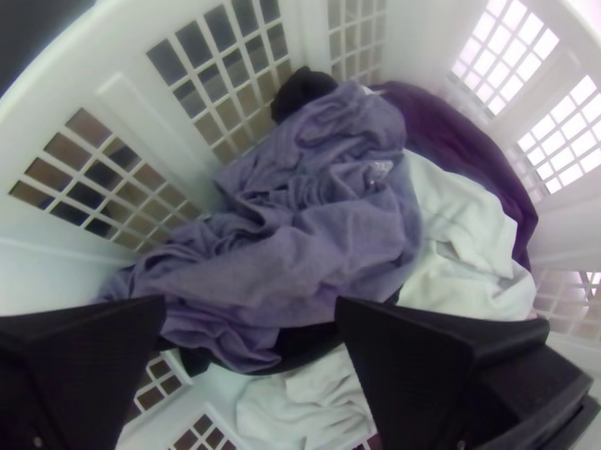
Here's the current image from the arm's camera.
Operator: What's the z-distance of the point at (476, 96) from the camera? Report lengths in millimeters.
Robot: ~288 mm
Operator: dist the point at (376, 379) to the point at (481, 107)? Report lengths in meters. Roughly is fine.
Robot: ~0.36 m
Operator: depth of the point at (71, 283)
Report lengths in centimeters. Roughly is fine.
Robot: ~18 cm
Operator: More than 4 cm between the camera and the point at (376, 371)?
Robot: Yes
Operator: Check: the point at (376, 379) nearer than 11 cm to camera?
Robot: Yes
